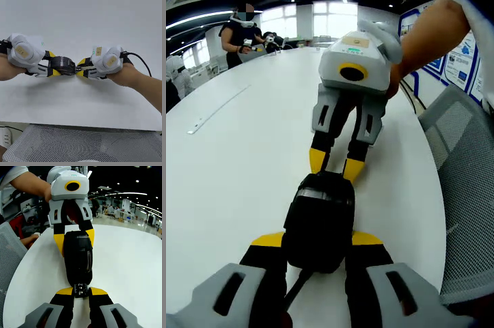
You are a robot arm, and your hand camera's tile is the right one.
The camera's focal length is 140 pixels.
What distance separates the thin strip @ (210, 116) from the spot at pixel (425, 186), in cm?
55.8 cm.
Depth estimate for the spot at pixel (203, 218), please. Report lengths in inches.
5.5 in.
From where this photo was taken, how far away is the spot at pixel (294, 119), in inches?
11.3 in.
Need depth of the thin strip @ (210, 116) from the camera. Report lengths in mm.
305 mm.
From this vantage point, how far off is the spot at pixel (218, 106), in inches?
13.4 in.
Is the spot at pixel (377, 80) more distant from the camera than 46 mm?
Yes.
